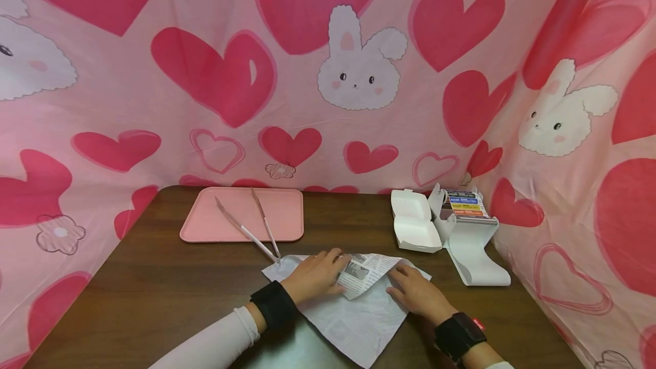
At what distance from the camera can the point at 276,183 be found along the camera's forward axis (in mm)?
753

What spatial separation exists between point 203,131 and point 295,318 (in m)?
0.526

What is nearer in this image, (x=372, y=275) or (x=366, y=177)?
(x=372, y=275)

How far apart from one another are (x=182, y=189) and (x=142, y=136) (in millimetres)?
241

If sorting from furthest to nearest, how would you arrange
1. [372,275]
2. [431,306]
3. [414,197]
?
[414,197], [372,275], [431,306]

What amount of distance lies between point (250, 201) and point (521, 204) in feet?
2.377

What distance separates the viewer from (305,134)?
605 mm

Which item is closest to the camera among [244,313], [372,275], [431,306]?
[244,313]

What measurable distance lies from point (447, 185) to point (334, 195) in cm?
38.2

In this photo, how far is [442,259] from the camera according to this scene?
65.1 centimetres

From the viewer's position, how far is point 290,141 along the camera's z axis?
617 mm

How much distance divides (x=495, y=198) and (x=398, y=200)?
0.875 ft

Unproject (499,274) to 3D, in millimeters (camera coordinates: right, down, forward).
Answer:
(409, 245, 590)

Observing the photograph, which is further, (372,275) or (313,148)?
(313,148)

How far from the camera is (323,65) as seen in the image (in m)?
0.485

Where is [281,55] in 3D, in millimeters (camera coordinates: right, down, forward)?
(-100, -279, 468)

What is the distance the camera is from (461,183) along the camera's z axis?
846 millimetres

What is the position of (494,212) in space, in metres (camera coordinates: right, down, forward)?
(0.457, 0.086, 0.678)

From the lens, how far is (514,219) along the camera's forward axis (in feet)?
2.086

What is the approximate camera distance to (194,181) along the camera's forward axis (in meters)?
0.727

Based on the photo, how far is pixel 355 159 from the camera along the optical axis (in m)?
0.689

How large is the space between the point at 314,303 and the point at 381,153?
44.6 cm
